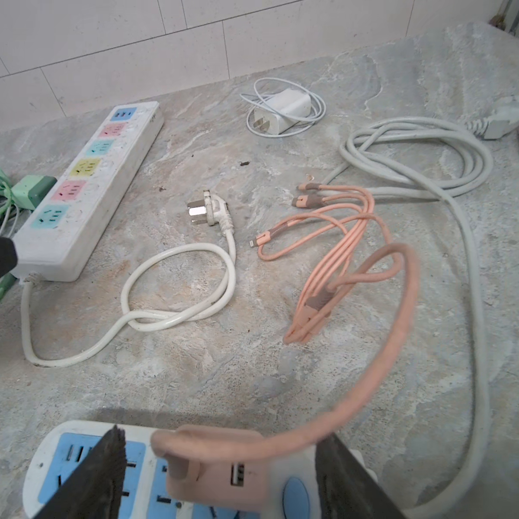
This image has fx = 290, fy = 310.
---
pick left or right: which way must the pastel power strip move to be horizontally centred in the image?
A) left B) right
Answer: B
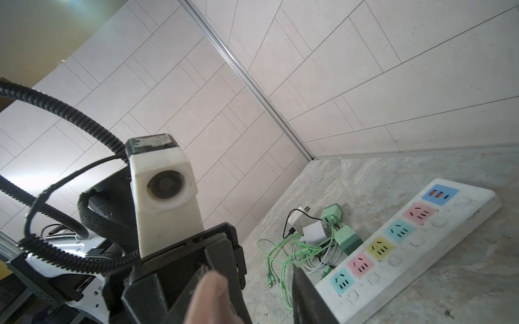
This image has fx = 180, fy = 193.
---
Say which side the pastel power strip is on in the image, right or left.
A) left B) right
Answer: B
